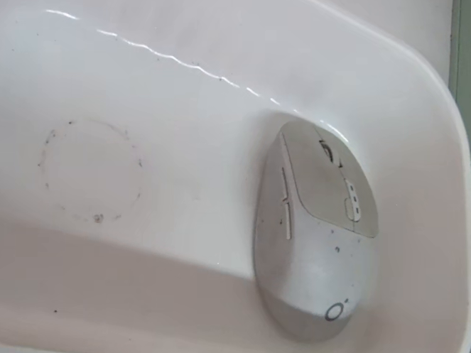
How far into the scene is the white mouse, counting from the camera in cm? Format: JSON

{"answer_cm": 22.8}

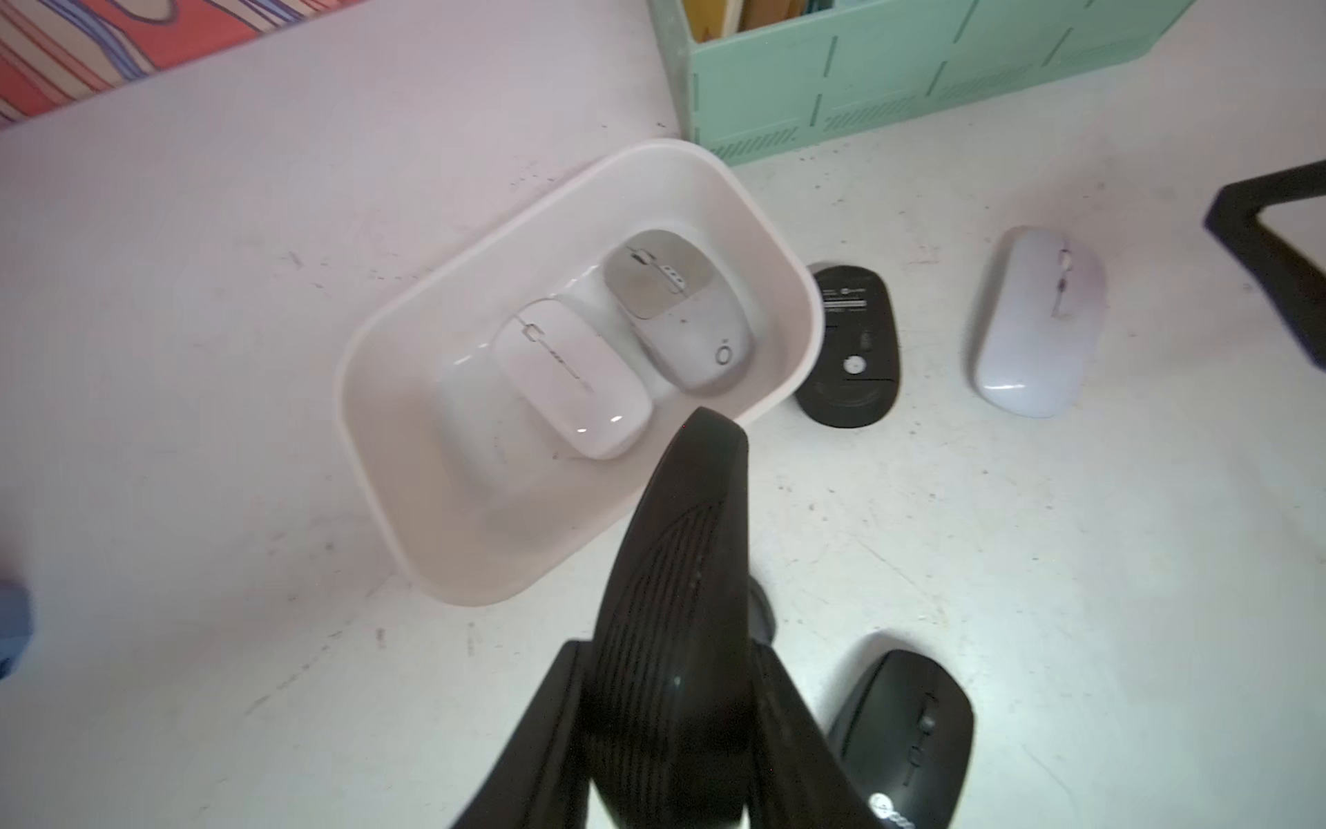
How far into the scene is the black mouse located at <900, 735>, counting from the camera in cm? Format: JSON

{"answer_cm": 22.4}

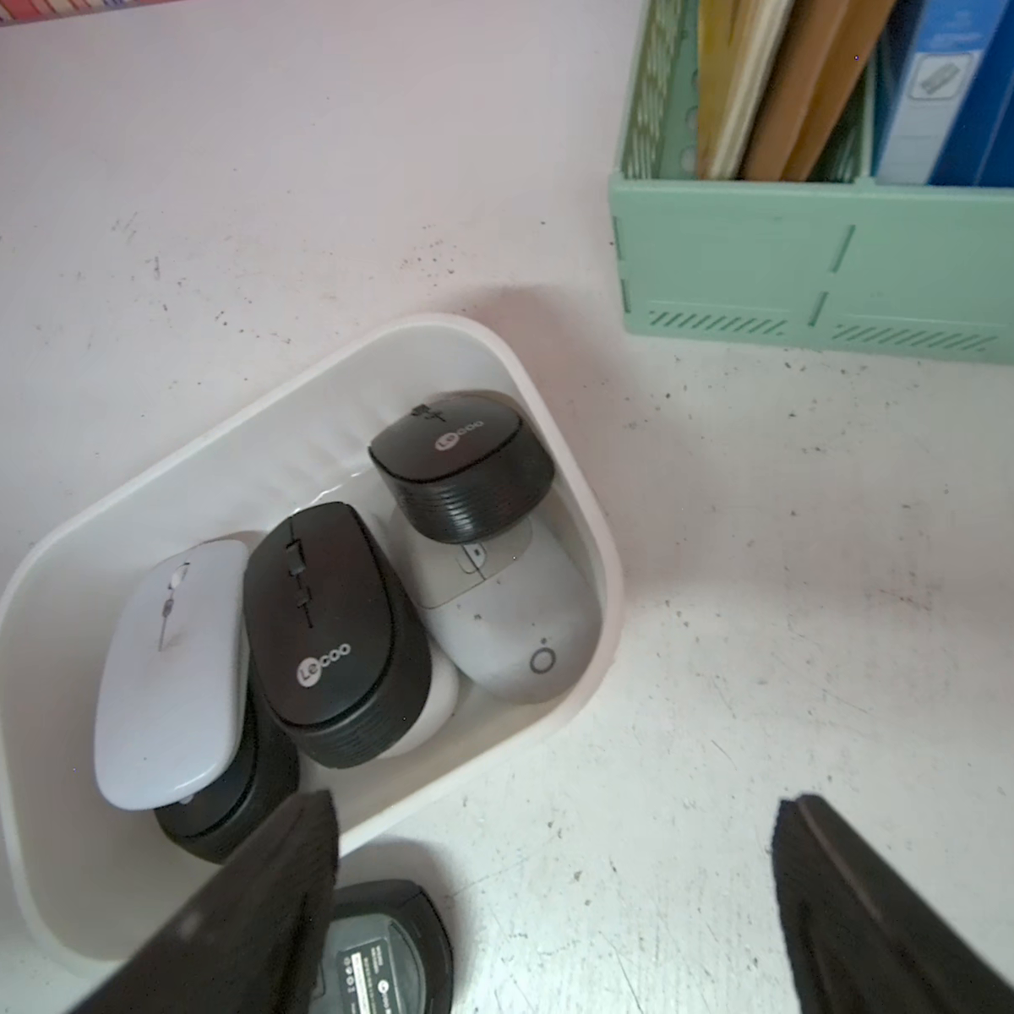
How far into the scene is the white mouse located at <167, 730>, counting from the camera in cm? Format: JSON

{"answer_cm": 22.5}

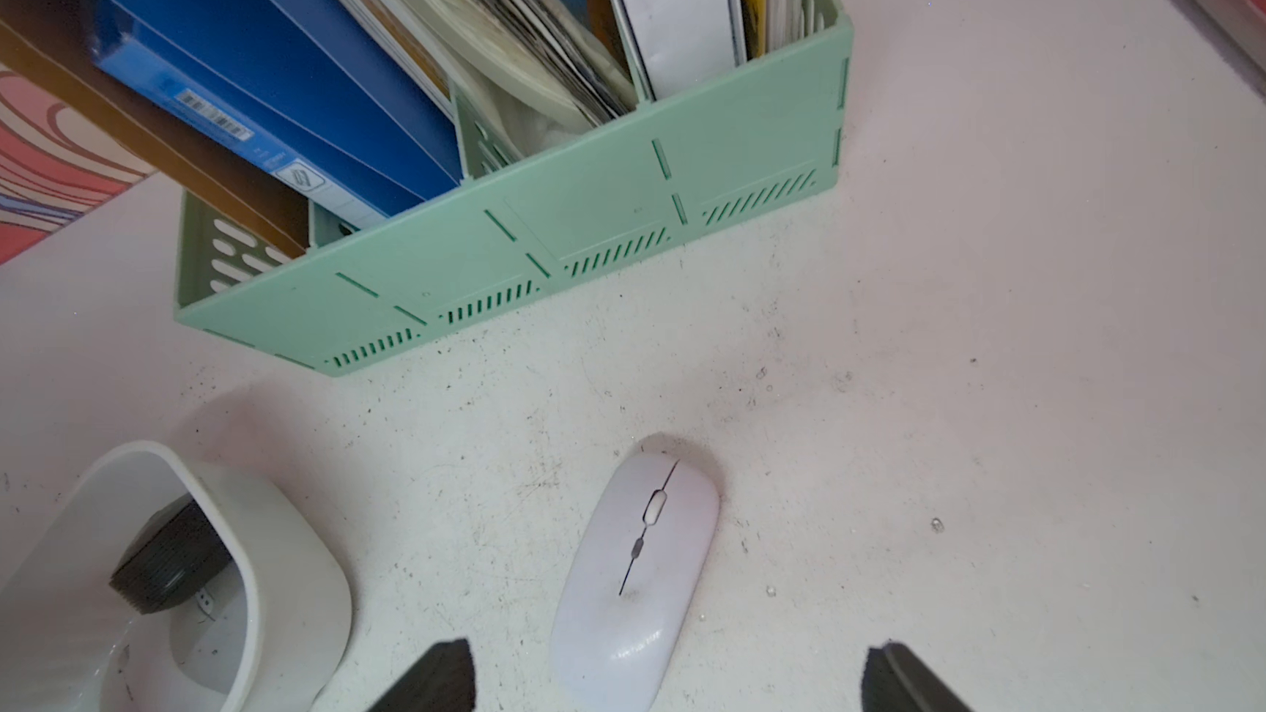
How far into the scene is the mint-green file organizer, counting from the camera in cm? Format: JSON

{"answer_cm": 22.6}

